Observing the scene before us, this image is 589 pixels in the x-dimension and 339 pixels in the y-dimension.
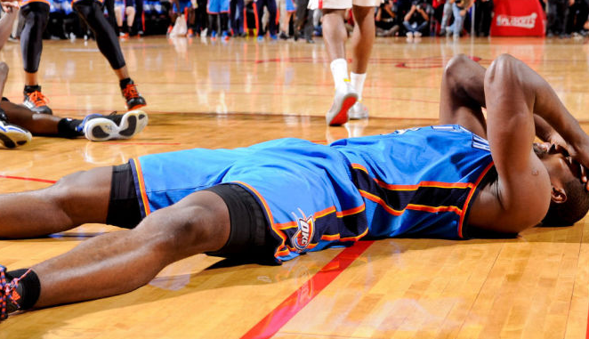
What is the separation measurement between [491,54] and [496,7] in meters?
6.58

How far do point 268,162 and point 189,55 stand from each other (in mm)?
9325

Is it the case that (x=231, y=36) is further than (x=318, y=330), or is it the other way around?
(x=231, y=36)

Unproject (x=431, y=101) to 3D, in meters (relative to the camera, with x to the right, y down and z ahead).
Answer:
(0.88, -0.44, 5.70)

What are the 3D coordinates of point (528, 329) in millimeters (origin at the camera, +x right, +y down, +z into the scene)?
(447, 307, 1722)

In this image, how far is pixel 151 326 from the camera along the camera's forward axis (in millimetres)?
1711

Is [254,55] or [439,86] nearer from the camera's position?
[439,86]

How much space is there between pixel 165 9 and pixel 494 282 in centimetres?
1889

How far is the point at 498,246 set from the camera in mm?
2382

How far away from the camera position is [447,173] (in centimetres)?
228

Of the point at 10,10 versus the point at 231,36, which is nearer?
the point at 10,10

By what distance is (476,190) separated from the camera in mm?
2296

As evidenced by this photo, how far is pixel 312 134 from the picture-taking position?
4.27 meters

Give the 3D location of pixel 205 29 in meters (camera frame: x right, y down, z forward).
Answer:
(-1.96, -3.07, 19.10)

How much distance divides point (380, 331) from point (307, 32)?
1379 cm

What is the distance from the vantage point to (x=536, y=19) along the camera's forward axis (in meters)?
16.9

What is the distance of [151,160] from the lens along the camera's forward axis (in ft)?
7.02

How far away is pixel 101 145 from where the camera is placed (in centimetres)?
406

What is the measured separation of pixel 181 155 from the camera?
2181mm

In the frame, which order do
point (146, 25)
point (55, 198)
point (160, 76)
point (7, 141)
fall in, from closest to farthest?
point (55, 198), point (7, 141), point (160, 76), point (146, 25)

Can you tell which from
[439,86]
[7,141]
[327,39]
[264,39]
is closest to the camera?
[7,141]

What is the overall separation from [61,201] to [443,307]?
97 centimetres

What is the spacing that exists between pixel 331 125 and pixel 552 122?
2.38 m
